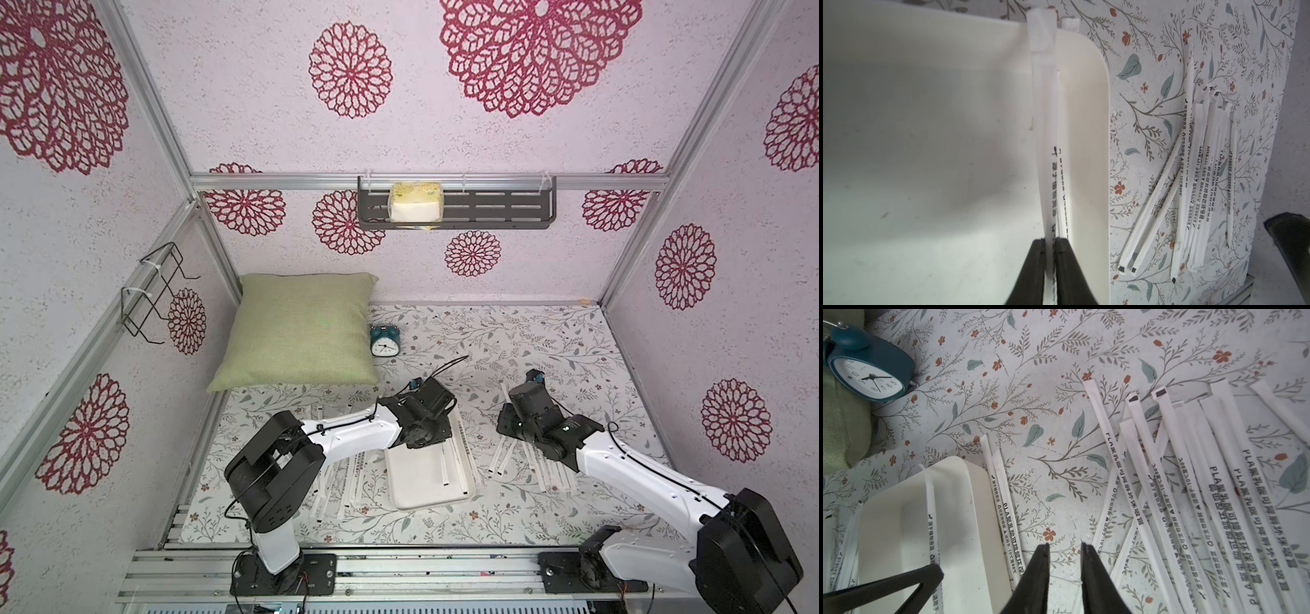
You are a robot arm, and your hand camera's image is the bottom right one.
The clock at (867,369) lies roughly 38.5 cm from the fingertips.
